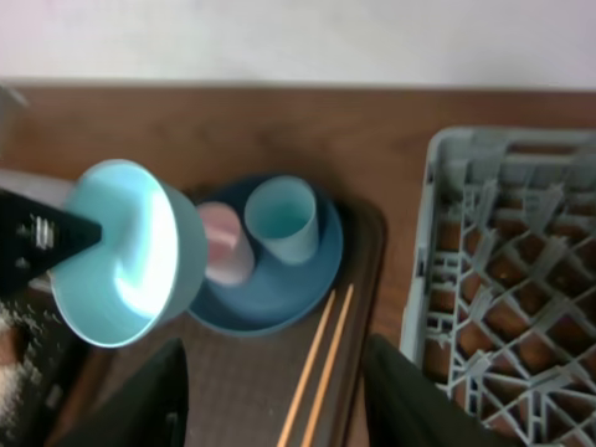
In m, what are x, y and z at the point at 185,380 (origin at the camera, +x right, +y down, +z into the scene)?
(-0.028, 0.039, 0.098)

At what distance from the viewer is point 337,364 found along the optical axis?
0.415 meters

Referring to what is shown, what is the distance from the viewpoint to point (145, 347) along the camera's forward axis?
1.558ft

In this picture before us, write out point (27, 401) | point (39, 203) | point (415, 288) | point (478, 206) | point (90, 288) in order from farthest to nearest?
point (27, 401)
point (478, 206)
point (415, 288)
point (90, 288)
point (39, 203)

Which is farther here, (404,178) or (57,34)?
(57,34)

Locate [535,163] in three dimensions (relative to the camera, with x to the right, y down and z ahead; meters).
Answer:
(0.236, -0.060, 0.410)

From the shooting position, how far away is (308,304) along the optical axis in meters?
0.429

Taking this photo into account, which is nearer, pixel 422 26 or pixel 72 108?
pixel 422 26

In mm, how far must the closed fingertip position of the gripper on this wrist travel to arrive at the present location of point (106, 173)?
230

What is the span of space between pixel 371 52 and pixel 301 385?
0.430 meters

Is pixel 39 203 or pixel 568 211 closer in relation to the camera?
pixel 39 203

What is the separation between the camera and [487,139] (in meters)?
0.402

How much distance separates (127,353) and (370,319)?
11.51 inches

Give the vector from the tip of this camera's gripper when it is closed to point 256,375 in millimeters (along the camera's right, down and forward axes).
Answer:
(-40, 129, 336)

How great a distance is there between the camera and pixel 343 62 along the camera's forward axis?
0.576m

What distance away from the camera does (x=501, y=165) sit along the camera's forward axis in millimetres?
428

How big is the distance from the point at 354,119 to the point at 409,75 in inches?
3.79

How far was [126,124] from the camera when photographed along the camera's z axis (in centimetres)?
69.2

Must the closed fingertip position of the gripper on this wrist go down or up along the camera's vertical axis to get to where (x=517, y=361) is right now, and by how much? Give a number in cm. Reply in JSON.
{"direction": "down", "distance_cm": 9.0}

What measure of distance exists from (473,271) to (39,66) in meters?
0.886

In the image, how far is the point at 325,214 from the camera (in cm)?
46.0

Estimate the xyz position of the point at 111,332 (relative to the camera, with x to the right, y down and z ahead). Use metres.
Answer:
(-0.131, 0.076, 0.275)

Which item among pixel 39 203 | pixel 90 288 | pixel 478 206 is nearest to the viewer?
pixel 39 203

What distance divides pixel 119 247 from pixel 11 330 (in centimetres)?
34.6

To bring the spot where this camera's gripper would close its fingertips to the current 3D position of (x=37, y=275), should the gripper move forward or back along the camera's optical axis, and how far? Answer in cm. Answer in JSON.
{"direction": "forward", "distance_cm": 16.1}

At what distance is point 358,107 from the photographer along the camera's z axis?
0.583 meters

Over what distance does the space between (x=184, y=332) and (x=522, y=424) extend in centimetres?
35.2
